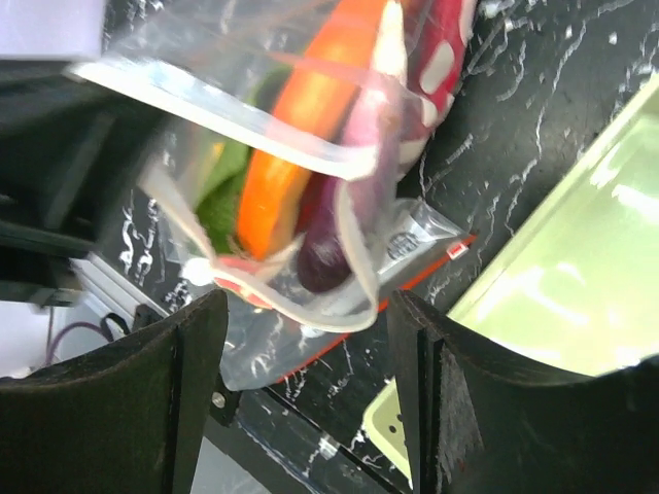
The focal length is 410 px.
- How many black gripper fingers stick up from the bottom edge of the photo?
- Two fingers
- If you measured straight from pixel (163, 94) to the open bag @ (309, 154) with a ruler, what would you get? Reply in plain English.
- Looks like 0.053 m.
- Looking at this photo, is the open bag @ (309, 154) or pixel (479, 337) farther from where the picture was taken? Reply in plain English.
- The open bag @ (309, 154) is further.
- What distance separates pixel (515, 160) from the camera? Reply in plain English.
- Estimated at 0.299 m.
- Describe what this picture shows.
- A clear plastic bag holding orange, purple and green items that look like vegetables sits open on a dark surface, with a pale green container to the right and black gripper parts in view.
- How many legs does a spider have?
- A spider has eight legs.
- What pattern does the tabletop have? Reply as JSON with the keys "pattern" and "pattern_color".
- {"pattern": "marble-like veins", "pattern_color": "white"}
